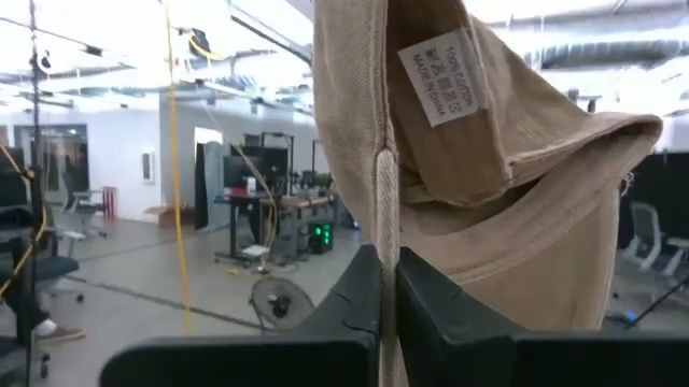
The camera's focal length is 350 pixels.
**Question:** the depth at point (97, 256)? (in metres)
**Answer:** approximately 4.717 m

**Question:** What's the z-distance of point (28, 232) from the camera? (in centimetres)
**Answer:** approximately 220.2 cm

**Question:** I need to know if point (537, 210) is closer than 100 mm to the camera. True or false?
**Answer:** false

